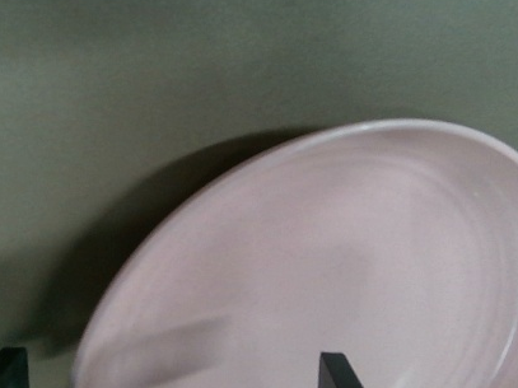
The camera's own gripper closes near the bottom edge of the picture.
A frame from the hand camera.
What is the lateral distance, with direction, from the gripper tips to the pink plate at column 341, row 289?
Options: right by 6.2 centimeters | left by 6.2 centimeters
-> right by 6.2 centimeters
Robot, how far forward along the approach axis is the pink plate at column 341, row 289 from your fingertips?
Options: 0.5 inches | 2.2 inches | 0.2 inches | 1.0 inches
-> 1.0 inches
